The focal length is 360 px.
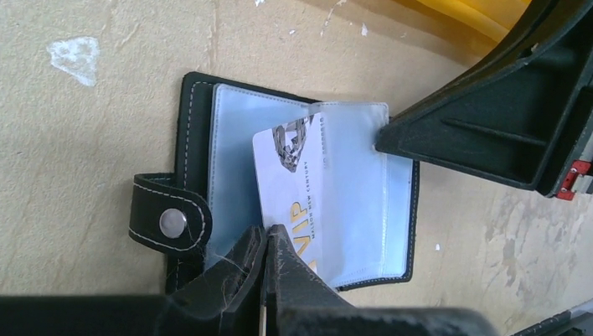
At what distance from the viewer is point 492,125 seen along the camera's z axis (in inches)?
7.23

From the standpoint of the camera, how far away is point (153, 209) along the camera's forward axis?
5.05 inches

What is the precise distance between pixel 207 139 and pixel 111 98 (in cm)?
3.9

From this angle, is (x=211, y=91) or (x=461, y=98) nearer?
(x=211, y=91)

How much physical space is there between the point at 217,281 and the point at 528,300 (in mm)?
408

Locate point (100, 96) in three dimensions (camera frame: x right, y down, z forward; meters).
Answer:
(-0.073, -0.026, 0.130)

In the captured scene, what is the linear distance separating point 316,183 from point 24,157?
4.56 inches

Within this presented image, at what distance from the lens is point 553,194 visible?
0.564ft

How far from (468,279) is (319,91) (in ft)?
0.702

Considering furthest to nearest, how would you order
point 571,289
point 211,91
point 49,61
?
point 571,289
point 211,91
point 49,61

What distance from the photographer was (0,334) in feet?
0.096

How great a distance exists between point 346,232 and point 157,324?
171 mm

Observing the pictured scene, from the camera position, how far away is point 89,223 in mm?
130

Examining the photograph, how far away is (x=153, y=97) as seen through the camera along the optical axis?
0.465ft

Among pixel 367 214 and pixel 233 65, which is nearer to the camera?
pixel 233 65

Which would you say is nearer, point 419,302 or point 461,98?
point 461,98

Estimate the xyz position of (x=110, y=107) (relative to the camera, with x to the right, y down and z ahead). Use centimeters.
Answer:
(-7.0, -2.3, 13.2)

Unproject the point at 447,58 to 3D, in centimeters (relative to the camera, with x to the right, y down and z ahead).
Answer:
(11.0, -8.0, 26.4)

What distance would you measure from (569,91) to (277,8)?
139 millimetres

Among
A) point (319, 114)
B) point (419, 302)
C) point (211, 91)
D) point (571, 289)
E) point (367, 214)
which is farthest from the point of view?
point (571, 289)

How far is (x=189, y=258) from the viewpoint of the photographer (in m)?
0.146

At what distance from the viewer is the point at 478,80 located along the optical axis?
6.95 inches

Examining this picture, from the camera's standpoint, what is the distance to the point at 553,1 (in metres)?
0.178
